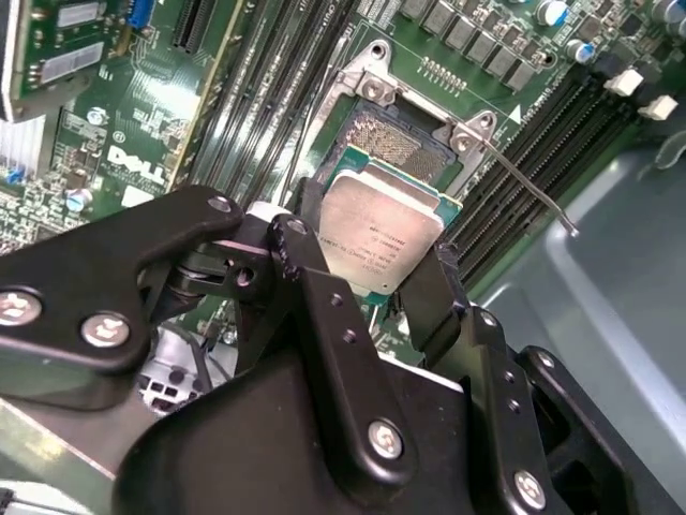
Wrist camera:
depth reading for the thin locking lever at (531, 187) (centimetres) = 19.9
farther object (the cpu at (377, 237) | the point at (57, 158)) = point at (57, 158)
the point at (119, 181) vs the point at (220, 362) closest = point at (119, 181)
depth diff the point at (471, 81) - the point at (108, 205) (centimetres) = -3.4
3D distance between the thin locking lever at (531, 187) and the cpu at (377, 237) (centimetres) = 9.6
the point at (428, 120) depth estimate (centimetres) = 18.4
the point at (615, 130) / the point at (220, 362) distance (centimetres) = 26.3
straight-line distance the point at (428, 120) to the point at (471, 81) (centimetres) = 2.3
